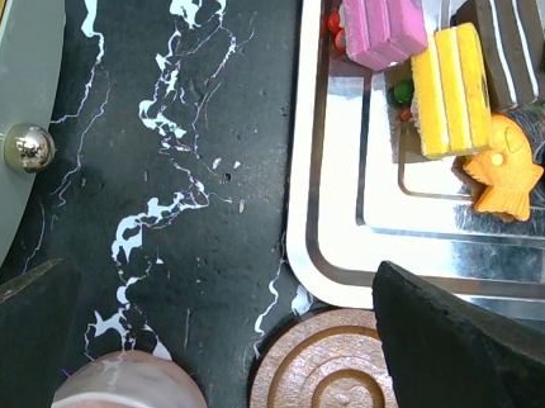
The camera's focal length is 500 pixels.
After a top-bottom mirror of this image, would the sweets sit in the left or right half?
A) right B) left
A
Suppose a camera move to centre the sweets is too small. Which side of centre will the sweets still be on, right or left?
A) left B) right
B
